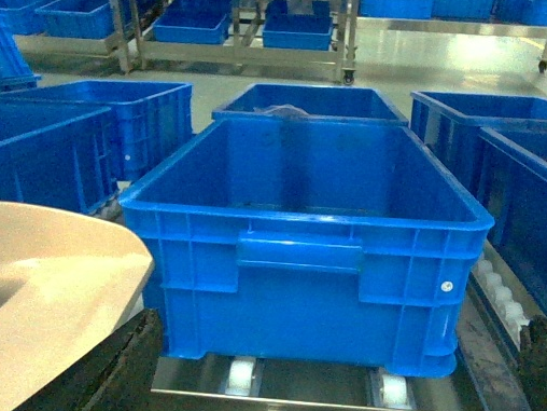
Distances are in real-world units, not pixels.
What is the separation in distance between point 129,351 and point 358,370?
0.396 m

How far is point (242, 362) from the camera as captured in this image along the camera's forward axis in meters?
0.424

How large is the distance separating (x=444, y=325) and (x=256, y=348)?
0.177 meters

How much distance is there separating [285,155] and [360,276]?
437 millimetres

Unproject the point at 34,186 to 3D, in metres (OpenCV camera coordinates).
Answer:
(-0.329, -0.026, 0.608)

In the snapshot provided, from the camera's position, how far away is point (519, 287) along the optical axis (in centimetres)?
62.2

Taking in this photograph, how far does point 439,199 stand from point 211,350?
0.965 feet

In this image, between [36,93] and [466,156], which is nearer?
[466,156]

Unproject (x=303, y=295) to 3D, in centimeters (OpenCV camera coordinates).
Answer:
(2.7, 8.0, 38.0)

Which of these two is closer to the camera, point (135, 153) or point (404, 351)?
point (404, 351)

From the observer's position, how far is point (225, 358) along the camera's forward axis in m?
0.439

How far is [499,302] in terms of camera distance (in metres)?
0.551

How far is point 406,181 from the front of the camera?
25.70 inches

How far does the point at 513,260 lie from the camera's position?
24.54 inches

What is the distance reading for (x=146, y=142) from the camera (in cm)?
92.6

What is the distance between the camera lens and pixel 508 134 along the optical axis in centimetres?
74.4

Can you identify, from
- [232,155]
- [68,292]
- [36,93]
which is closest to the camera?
[68,292]

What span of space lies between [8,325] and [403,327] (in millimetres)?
308

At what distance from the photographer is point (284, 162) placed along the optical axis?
77.2cm

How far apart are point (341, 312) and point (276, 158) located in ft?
1.412

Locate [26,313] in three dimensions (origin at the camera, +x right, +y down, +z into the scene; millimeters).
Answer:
(-162, 71, 286)

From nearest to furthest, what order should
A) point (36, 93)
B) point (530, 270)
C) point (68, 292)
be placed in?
point (68, 292), point (530, 270), point (36, 93)

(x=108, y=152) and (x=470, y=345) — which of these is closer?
(x=470, y=345)
